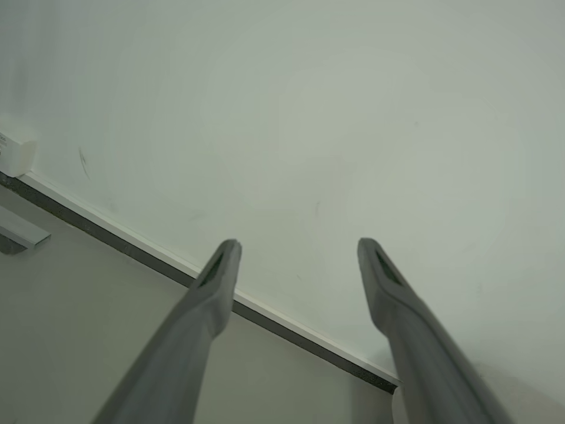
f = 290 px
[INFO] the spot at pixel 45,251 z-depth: 59.6 cm
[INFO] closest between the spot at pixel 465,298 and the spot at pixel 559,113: the spot at pixel 559,113
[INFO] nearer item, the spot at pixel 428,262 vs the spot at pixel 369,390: the spot at pixel 428,262
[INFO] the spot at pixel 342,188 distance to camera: 58.0 cm
